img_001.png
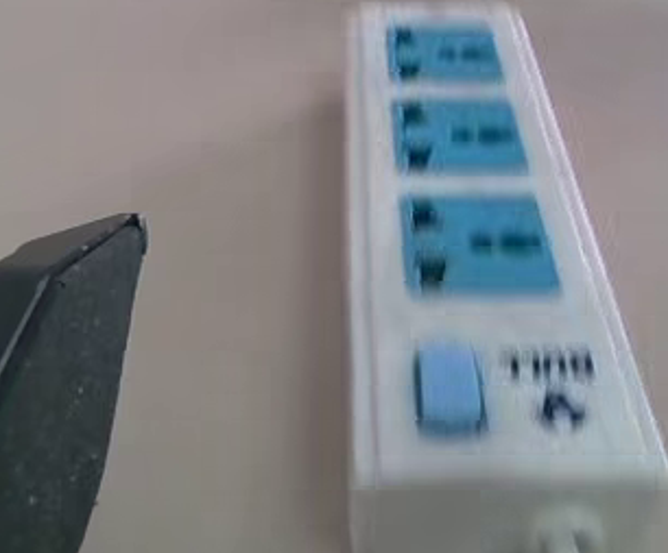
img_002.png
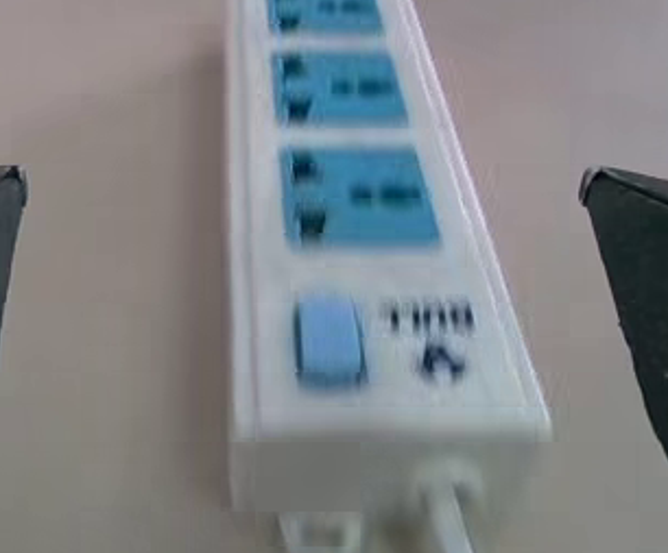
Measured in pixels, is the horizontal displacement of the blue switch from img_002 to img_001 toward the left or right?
right
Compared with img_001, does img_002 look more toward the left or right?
right
